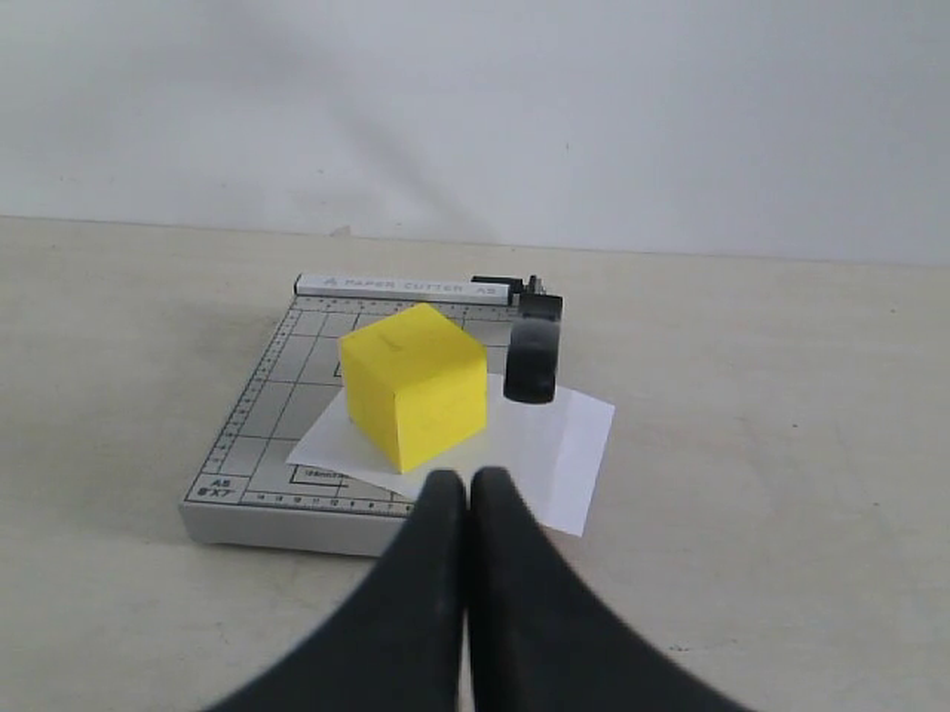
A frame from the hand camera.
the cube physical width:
94 mm
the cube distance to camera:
391 mm
